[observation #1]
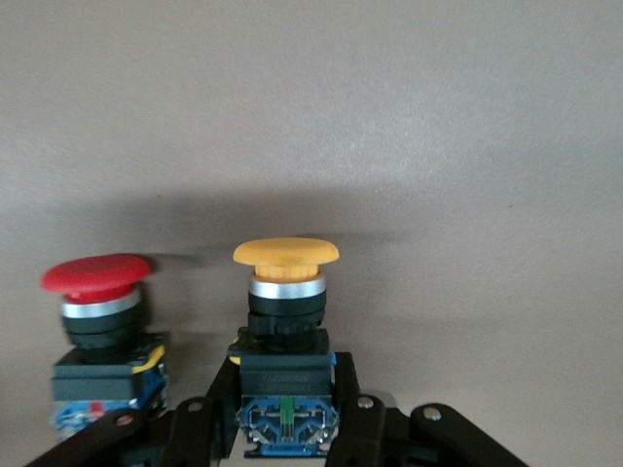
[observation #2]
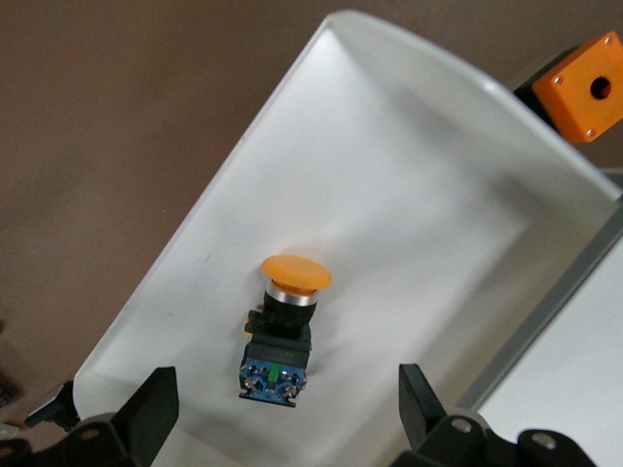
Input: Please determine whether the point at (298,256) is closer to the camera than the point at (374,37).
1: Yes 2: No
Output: 2
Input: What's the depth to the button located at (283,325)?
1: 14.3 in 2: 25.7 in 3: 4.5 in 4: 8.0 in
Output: 4
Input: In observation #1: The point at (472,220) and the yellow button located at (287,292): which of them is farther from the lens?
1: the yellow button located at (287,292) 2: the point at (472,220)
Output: 2
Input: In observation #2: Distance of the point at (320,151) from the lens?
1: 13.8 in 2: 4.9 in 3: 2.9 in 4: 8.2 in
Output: 4
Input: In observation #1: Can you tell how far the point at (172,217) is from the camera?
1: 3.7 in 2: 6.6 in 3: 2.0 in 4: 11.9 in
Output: 2
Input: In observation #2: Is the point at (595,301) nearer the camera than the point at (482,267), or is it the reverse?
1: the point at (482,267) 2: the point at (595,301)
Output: 2
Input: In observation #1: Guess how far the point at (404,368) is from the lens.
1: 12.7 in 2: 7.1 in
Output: 2
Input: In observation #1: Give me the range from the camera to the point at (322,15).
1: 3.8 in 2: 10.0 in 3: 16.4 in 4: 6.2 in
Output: 4
